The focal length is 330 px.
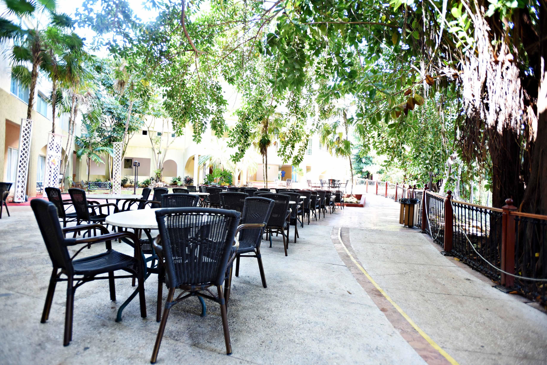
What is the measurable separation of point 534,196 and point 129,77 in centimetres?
1032

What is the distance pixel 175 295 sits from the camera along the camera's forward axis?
10.1ft

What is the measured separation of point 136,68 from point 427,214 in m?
6.79

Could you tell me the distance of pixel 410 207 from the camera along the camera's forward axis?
8164mm

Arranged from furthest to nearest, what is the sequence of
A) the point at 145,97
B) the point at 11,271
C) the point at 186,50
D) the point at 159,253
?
the point at 145,97 → the point at 186,50 → the point at 11,271 → the point at 159,253

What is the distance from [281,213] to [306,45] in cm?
467

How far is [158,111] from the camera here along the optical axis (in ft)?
71.1

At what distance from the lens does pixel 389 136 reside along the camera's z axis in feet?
20.0

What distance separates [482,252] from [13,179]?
1635 cm

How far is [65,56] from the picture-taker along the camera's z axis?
11.5 metres

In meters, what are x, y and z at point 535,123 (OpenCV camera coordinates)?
(3.19, -0.72, 4.02)

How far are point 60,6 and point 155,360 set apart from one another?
12.8 metres

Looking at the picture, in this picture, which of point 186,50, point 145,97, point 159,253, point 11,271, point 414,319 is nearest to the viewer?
point 159,253

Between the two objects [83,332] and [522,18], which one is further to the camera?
[522,18]

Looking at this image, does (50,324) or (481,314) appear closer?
(50,324)

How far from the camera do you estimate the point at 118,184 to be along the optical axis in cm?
1616

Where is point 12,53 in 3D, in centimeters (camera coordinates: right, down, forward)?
(-817, -405, 1032)

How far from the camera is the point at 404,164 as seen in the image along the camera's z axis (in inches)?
371

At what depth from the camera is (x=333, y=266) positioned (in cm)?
429

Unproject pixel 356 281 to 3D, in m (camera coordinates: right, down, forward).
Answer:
(0.93, 1.11, 3.70)

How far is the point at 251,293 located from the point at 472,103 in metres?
3.82

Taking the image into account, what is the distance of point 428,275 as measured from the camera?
13.5ft

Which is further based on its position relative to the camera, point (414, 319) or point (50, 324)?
point (414, 319)
